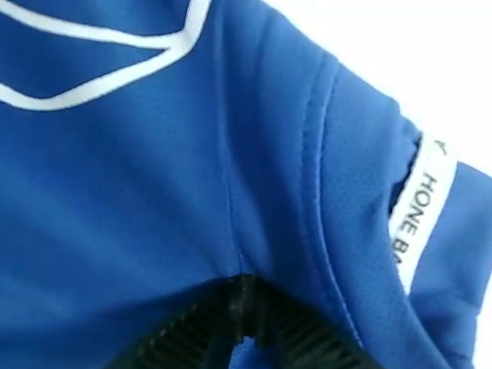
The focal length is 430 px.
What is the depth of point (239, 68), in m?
0.106
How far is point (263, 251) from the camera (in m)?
0.122
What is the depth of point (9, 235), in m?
0.115
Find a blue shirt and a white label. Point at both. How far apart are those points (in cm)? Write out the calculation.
Blue shirt: pixel (109, 172), depth ~ 11.5 cm
White label: pixel (420, 210), depth ~ 11.4 cm
Offset in the image plane ~ 8.3 cm
Depth offset = 11.5 - 11.4 = 0.1 cm
Straight-line distance = sqrt(offset in the image plane**2 + depth offset**2) = sqrt(8.3**2 + 0.1**2) = 8.3 cm
